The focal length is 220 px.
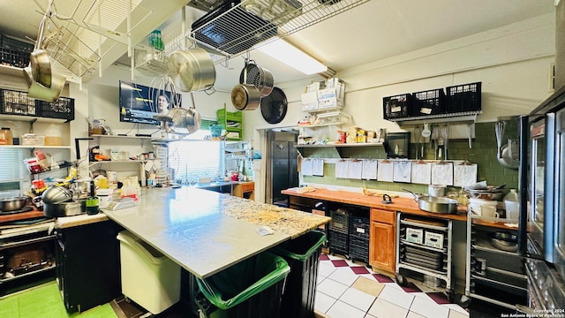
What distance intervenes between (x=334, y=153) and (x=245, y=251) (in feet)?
9.19

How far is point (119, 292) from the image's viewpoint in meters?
2.09

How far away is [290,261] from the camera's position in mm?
1486

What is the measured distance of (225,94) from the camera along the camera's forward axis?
4855 mm

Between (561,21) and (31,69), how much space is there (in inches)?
112

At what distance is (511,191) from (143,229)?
11.3ft

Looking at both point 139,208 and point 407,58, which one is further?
point 407,58

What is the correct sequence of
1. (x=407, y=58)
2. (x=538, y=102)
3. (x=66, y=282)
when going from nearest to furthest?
(x=66, y=282)
(x=538, y=102)
(x=407, y=58)

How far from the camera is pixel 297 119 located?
4.14 metres

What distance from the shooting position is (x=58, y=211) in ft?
6.08

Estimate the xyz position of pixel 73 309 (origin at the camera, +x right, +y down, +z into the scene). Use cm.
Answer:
(-175, 126, 187)

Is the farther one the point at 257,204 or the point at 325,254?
the point at 325,254

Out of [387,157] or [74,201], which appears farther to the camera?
[387,157]

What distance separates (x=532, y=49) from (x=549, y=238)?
2407mm

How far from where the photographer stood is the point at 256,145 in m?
4.75

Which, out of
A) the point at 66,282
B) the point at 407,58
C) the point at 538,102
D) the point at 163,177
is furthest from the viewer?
the point at 163,177

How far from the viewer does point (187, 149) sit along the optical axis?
436 centimetres

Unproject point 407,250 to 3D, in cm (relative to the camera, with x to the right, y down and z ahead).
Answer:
(139, 102, 248)

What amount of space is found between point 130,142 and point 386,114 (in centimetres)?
379

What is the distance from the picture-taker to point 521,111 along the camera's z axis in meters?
2.36

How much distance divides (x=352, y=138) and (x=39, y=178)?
161 inches

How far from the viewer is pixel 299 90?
4.09 m

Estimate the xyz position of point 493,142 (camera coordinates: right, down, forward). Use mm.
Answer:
(2344, -181, 2469)
